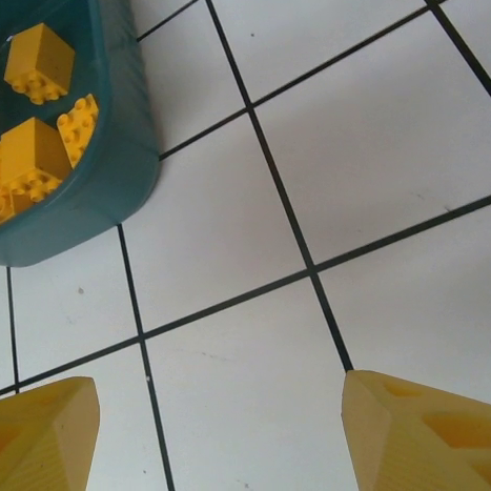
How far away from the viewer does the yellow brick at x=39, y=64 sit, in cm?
28.5 cm
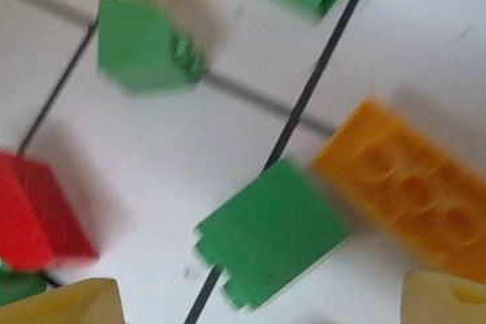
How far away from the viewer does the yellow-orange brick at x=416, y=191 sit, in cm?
16.6 cm
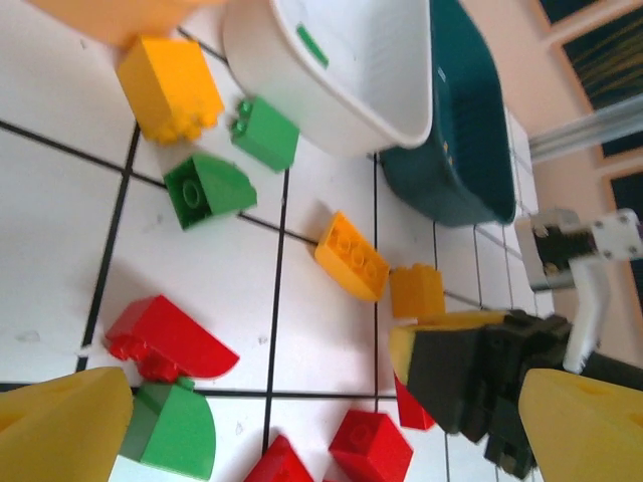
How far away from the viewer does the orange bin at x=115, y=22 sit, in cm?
17.8 cm
